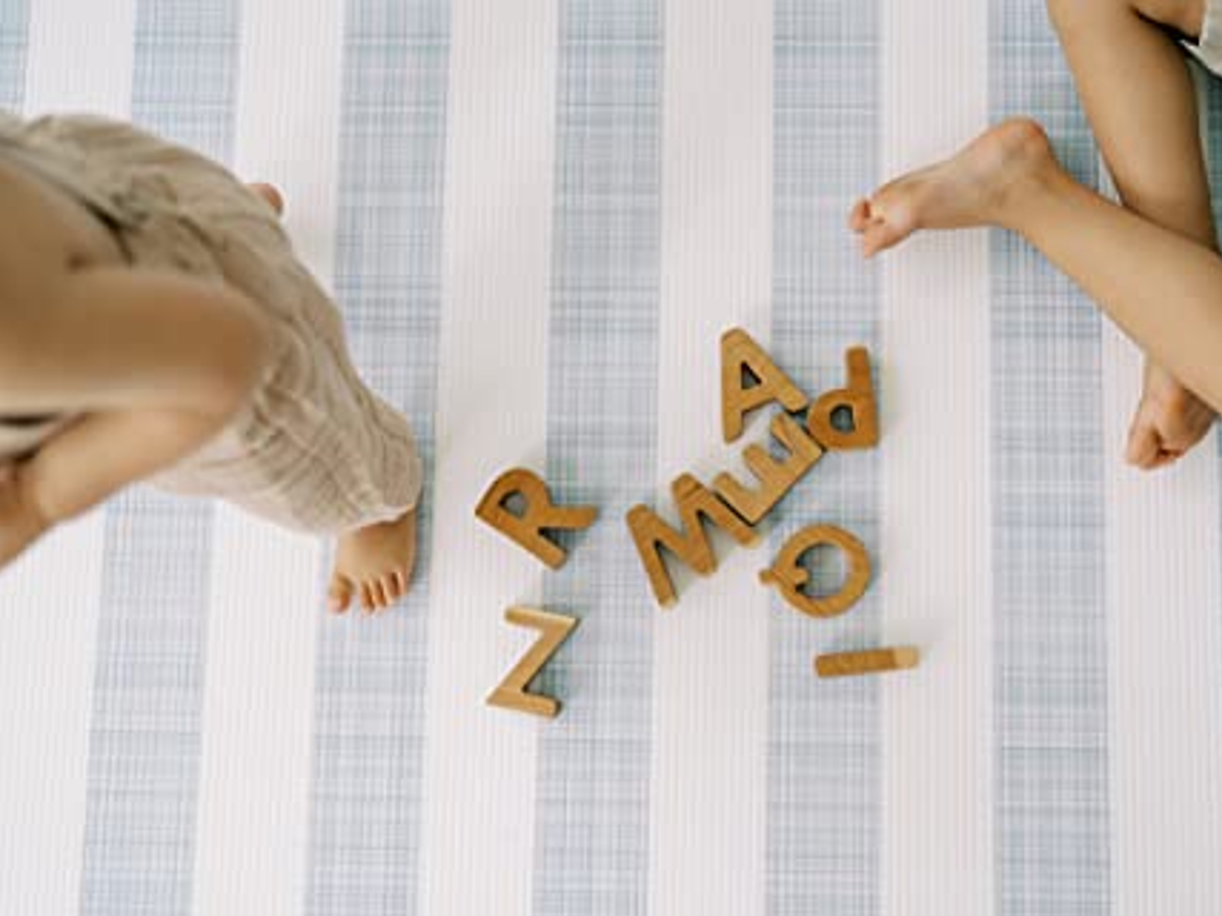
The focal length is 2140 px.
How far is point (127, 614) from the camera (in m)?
1.693
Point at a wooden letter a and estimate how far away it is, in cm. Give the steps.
Position in the image: (751, 396)
Edges: (731, 330), (756, 407)
Apparent size = sqrt((756 - 731)**2 + (407 - 330)**2) = 81 px
True size ~ 6.4 cm
Depth = focal length * true size / apparent size = 2140 * 6.4 / 81 = 169.1 cm
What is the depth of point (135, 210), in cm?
130.1
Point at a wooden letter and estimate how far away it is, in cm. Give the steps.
Position in the image: (685, 539)
Edges: (645, 565), (725, 505)
Apparent size = sqrt((725 - 645)**2 + (565 - 505)**2) = 100 px
True size ~ 7.8 cm
Depth = focal length * true size / apparent size = 2140 * 7.8 / 100 = 166.9 cm
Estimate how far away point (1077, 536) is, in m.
1.683
